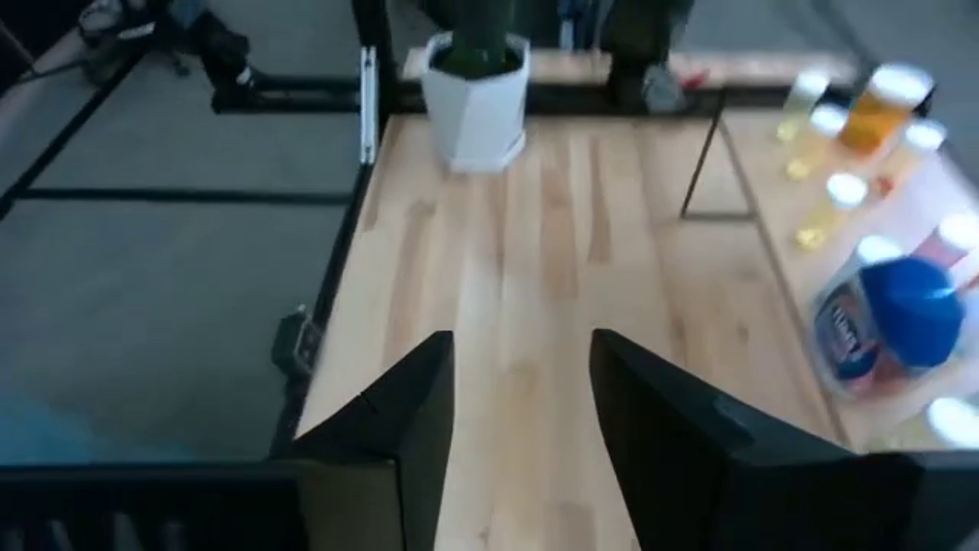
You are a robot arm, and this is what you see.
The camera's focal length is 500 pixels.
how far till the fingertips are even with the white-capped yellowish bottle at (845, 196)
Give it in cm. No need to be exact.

26 cm in the pointing direction.

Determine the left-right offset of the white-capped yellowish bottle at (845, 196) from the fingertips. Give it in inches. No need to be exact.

Close to 10 in to the right.

